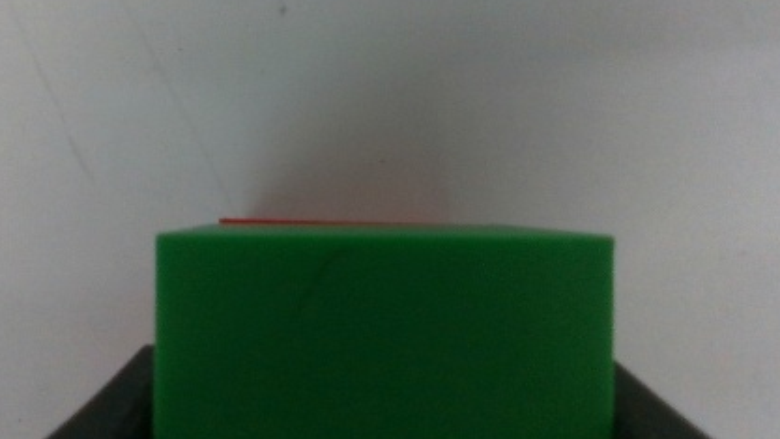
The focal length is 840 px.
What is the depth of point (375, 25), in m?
0.197
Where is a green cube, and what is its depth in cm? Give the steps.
Location: (382, 398)
Opposite edges: (156, 378), (612, 378)
Size in the image = 612 − 156 = 456 px
Real size ≈ 5.4 cm
Depth = focal length × real size ÷ size in the image = 840 × 5.4 ÷ 456 = 9.9 cm
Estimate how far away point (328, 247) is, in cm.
10.0
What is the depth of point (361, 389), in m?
0.098
